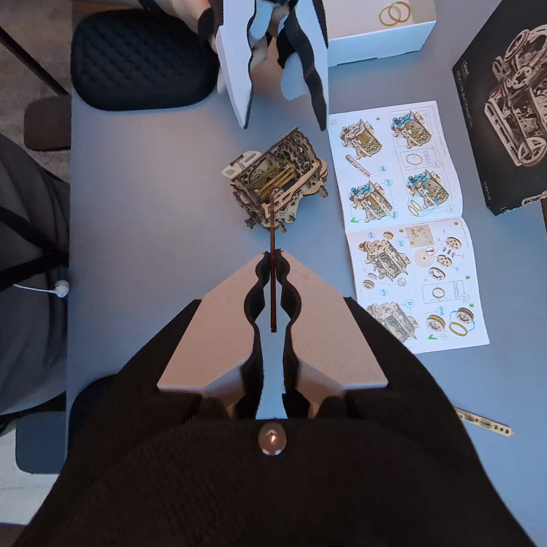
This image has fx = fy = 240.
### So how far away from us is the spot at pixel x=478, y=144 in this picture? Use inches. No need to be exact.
~11in

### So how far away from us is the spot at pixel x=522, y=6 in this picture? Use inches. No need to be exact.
~8in

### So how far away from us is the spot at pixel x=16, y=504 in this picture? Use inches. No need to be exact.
~38in

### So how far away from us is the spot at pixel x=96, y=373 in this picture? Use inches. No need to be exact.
~11in

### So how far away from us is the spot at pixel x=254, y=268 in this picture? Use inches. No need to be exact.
~5in

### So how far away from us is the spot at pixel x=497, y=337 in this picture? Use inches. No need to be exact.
~11in

